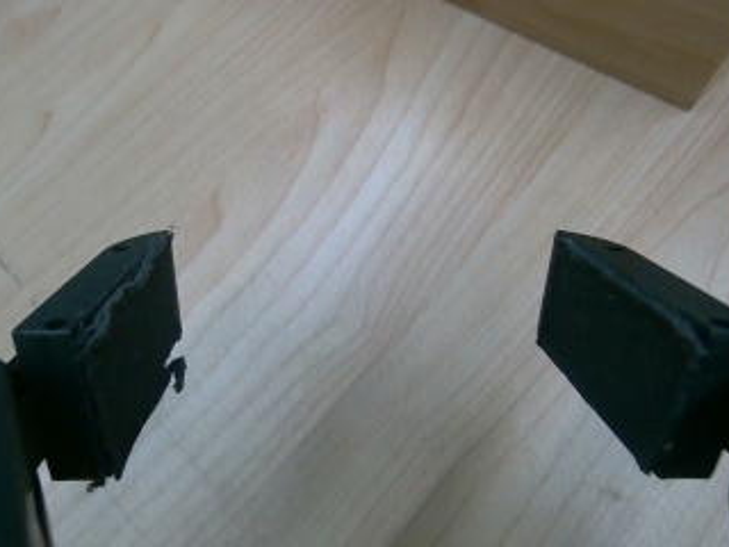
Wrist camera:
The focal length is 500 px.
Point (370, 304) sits 14.8 centimeters from the camera.
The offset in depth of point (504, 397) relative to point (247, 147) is -4.9 centimeters.
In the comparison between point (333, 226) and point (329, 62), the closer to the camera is point (333, 226).
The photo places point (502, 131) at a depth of 17.2 centimeters.
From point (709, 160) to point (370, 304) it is 11.3 centimeters.
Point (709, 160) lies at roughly 15.9 centimeters from the camera.
